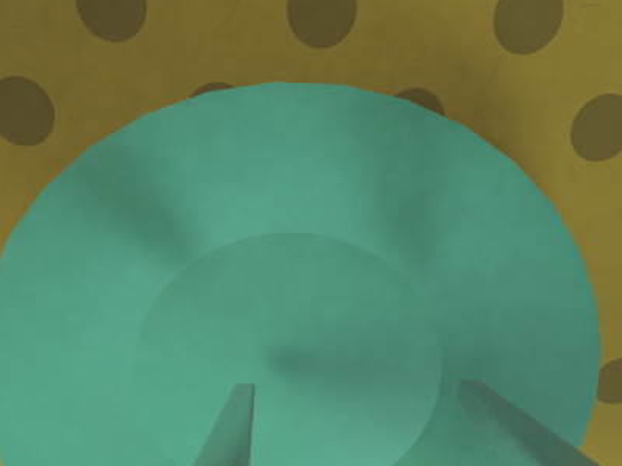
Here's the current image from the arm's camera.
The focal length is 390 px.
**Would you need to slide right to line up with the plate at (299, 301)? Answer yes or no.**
no

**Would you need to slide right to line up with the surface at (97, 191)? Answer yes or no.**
no

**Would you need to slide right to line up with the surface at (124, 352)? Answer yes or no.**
no

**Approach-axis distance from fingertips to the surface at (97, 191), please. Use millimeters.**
about 6 millimeters

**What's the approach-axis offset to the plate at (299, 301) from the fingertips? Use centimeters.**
about 2.1 centimeters

